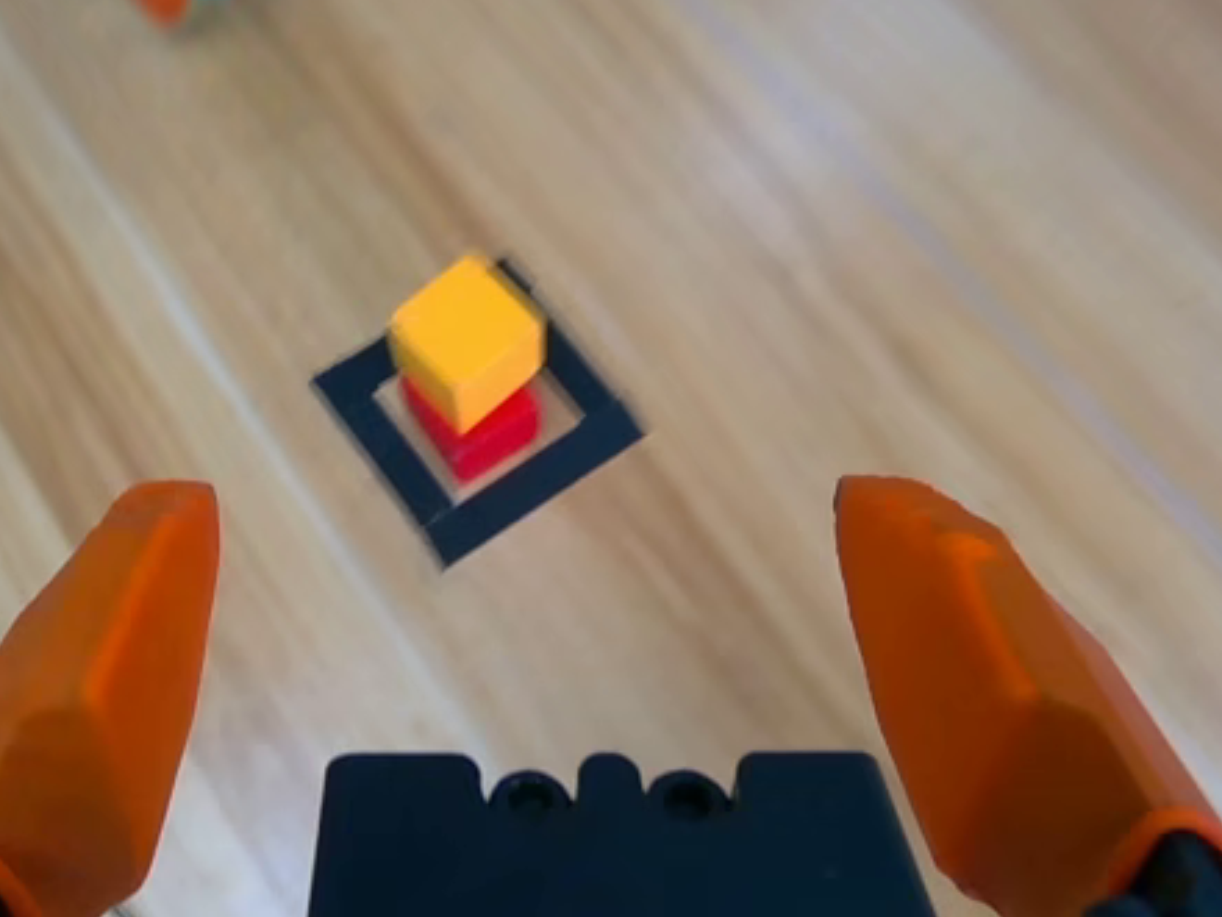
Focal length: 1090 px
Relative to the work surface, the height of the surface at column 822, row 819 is 34.5 cm.
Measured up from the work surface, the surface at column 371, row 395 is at 0.0 cm.
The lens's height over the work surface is 42.7 cm.
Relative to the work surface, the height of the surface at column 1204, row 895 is 33.4 cm.
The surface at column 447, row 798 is 34.4 cm above the work surface.
